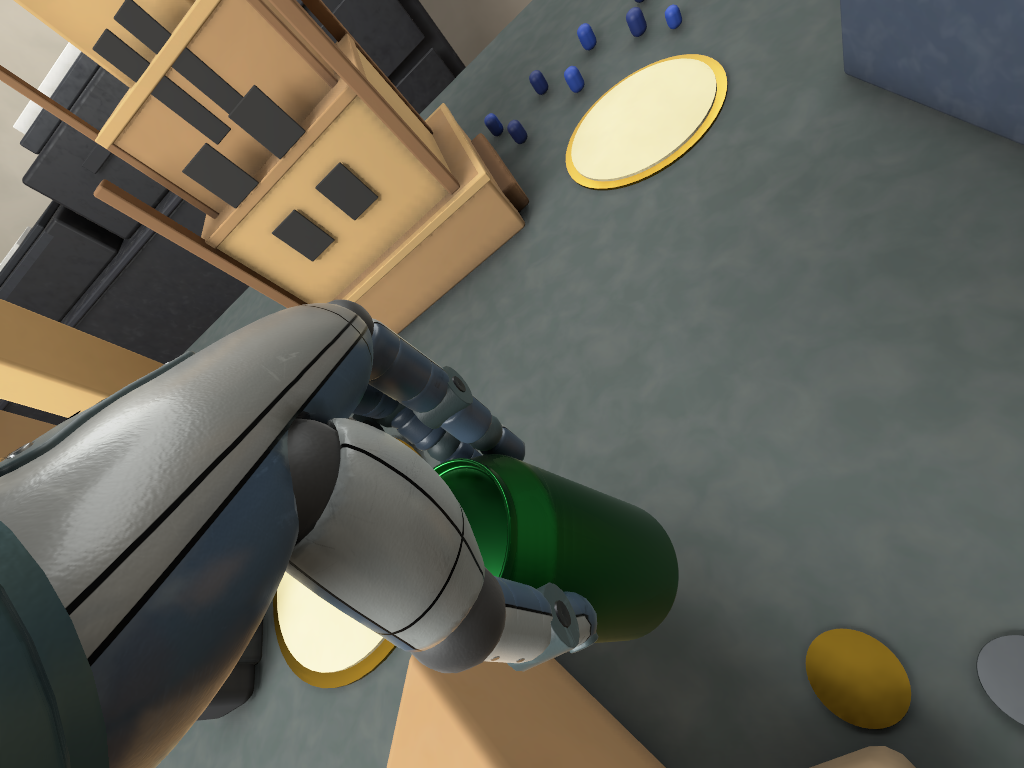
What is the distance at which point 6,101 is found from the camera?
2.372 m

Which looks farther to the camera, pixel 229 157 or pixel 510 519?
pixel 229 157

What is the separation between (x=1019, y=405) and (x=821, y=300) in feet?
0.625

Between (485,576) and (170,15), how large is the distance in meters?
0.890

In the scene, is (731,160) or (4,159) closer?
(731,160)

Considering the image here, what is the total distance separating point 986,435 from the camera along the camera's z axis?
1.333 ft

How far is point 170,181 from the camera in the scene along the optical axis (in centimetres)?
73.5

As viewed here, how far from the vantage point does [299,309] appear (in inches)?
4.27

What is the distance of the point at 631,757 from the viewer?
412mm

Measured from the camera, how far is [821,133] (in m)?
0.619

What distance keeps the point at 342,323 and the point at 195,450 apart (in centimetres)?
5.3

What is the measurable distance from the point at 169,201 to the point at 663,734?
2441 mm

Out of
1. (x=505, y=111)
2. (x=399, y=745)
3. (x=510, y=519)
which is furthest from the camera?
(x=505, y=111)

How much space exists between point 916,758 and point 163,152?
1095mm

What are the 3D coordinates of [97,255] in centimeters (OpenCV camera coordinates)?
(-189.6, -58.8, 215.9)

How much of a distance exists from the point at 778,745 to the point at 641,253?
0.590 m

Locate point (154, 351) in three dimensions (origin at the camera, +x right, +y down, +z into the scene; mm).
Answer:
(-1854, -169, 2447)

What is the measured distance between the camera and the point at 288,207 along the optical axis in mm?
768

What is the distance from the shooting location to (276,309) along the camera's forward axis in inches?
56.26

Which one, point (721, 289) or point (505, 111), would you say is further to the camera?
point (505, 111)

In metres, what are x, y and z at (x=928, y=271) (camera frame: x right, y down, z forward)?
(0.426, -0.115, 0.483)

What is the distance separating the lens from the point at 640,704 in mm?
469

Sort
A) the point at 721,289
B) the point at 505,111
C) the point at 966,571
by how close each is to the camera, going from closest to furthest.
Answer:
the point at 966,571
the point at 721,289
the point at 505,111
